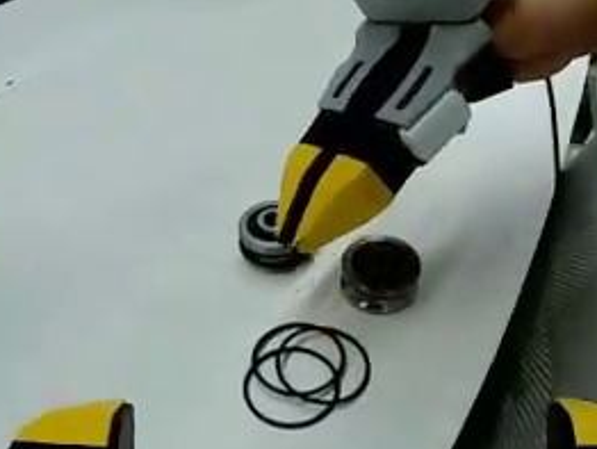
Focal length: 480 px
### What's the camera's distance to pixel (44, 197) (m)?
0.338 m

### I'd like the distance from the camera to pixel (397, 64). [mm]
233 mm

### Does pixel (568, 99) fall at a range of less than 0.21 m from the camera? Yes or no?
no

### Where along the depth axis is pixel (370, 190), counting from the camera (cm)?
21.2 cm

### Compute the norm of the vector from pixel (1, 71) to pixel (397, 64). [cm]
58.9 cm

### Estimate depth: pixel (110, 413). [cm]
10.2 cm

